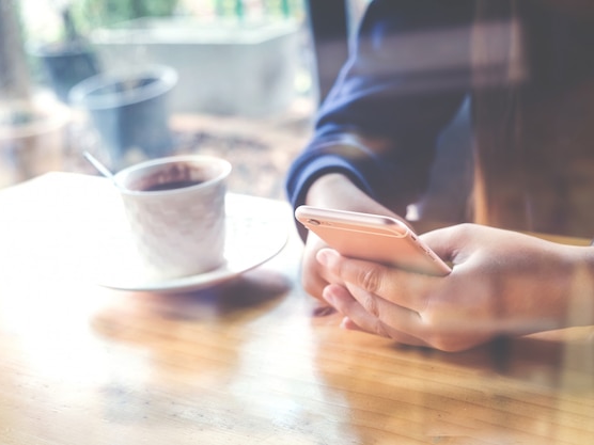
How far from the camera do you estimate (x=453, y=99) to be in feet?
2.68

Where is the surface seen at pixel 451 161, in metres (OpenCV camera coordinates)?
(0.20, -0.08, 0.89)

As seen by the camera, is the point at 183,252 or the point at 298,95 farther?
the point at 298,95

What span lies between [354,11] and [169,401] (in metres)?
0.91

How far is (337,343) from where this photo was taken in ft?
1.59

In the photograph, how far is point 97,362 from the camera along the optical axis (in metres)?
0.49

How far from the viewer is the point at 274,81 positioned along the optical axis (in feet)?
7.13

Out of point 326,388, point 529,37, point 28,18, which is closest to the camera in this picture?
point 326,388

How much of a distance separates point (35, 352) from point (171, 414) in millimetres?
144

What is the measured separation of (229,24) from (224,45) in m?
0.30

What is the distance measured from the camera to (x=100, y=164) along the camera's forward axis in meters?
0.62

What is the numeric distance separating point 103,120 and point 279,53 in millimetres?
630

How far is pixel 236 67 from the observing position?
2.18 metres

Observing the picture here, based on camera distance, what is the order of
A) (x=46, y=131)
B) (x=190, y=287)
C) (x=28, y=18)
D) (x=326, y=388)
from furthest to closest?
(x=28, y=18) → (x=46, y=131) → (x=190, y=287) → (x=326, y=388)

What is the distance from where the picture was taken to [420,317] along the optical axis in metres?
0.46

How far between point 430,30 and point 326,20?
0.35m

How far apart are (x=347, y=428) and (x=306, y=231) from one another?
229 mm

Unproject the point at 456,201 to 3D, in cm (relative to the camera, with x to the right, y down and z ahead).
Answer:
(20, -3, 89)

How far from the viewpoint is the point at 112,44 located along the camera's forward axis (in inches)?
95.3

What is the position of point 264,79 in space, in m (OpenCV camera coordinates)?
(-0.10, -0.45, 2.19)

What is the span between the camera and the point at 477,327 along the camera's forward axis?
45cm

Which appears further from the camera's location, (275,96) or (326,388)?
(275,96)

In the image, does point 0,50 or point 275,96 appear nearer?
point 0,50
